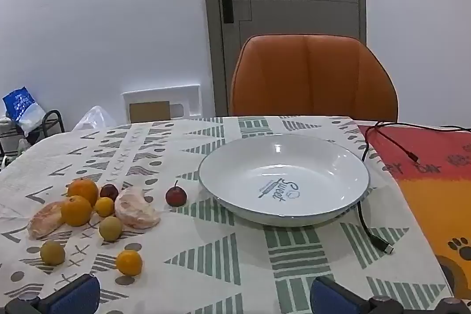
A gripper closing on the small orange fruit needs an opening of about 27 millimeters.
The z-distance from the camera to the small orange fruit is 300 millimeters.
